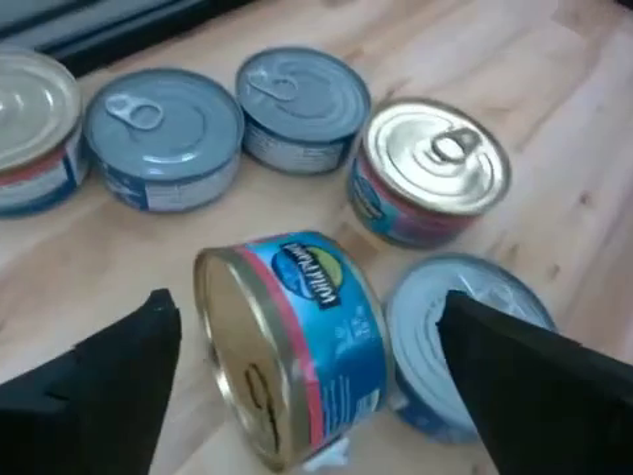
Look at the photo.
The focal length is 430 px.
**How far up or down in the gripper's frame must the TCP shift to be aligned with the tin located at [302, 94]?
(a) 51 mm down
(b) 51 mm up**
b

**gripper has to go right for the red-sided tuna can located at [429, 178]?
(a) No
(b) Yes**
b

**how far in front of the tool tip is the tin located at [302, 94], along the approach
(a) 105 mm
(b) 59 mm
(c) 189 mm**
c

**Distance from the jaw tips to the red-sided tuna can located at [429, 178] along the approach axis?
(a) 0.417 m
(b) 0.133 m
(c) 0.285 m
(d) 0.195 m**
b

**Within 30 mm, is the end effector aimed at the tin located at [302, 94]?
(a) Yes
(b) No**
b

